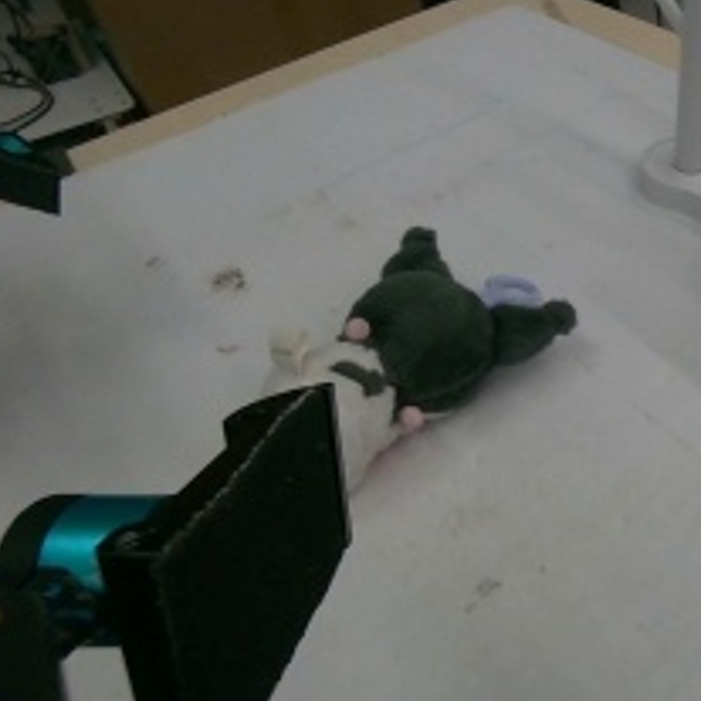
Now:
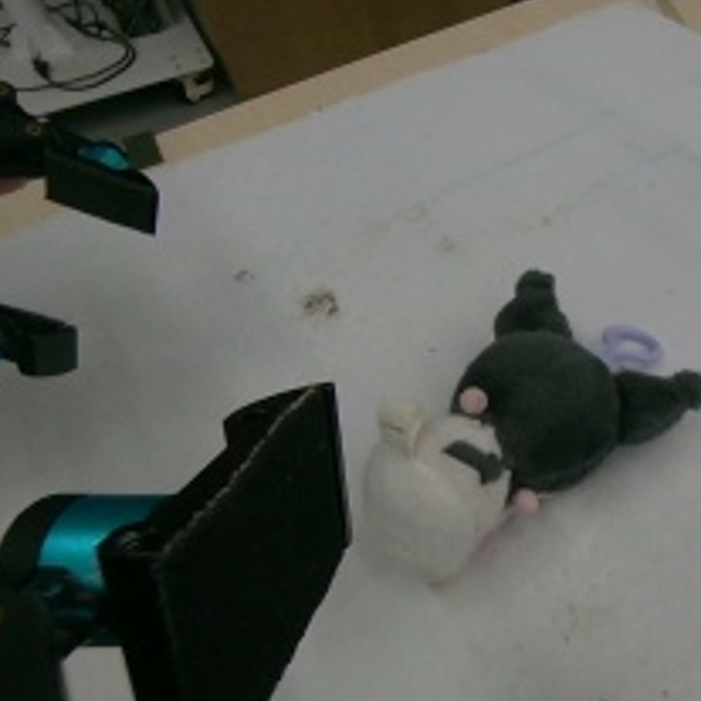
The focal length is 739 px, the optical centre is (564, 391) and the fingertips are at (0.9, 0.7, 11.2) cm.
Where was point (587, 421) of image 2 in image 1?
[462, 341]
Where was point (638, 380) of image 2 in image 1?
[511, 311]
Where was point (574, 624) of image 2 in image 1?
[461, 522]
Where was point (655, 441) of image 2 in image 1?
[529, 363]
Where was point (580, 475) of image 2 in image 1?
[462, 394]
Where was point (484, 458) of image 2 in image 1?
[367, 374]
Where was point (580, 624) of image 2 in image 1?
[467, 521]
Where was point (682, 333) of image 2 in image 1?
[559, 279]
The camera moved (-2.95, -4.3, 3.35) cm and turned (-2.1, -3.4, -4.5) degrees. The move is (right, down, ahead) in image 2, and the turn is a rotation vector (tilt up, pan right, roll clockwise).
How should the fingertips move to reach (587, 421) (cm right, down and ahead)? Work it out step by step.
In image 1: (462, 341)
Lens distortion: small
Corrected for the turn = (462, 341) rotated by (2.1, 3.4, 4.5) degrees = (511, 308)
Parallax in y = 308 − 421 = -113 px
Pixels from centre = 308 − 391 = -83 px
Depth = (focal length × move down − pixels from centre × move ahead) / parallax = (739 × (-4.3) − (-83) × 3.35) / (-113) = (-3177.7 − (-278.05)) / (-113) = -2899.65 / (-113) = 25.7 cm
Right of the camera = (x − centre x) × depth / focal length = (587 − 564) × 25.7 / 739 = 0.8 cm
Down from the camera = (y − centre y) × depth / focal length = (421 − 391) × 25.7 / 739 = 1.0 cm
From the fingertips = (right, down, depth) − fingertips = (0.8, 1.0, 25.7) − (0.9, 0.7, 11.2) = (-0.1, 0.3, 14.5) cm
Would closing now pinch that exact spot? no
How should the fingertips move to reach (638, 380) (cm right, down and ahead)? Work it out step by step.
In image 1: (511, 311)
Lens distortion: small
Corrected for the turn = (511, 311) rotated by (2.1, 3.4, 4.5) degrees = (562, 281)
Parallax in y = 281 − 380 = -99 px
Pixels from centre = 281 − 391 = -110 px
Depth = (focal length × move down − pixels from centre × move ahead) / parallax = (739 × (-4.3) − (-110) × 3.35) / (-99) = (-3177.7 − (-368.5)) / (-99) = -2809.2 / (-99) = 28.4 cm
Right of the camera = (x − centre x) × depth / focal length = (638 − 564) × 28.4 / 739 = 2.8 cm
Down from the camera = (y − centre y) × depth / focal length = (380 − 391) × 28.4 / 739 = -0.4 cm
From the fingertips = (right, down, depth) − fingertips = (2.8, -0.4, 28.4) − (0.9, 0.7, 11.2) = (1.9, -1.1, 17.2) cm
Would closing now pinch that exact spot? no
